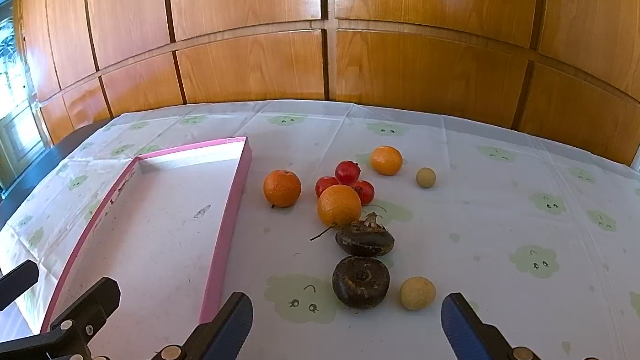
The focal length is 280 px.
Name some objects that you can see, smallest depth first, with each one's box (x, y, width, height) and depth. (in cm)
- dark brown water chestnut: [332, 256, 58, 53], 19.7 cm
- dark brown water chestnut: [336, 212, 59, 45], 22.2 cm
- red cherry tomato: [351, 180, 24, 26], 28.6 cm
- red cherry tomato: [315, 176, 24, 22], 28.9 cm
- red cherry tomato: [335, 161, 26, 25], 31.1 cm

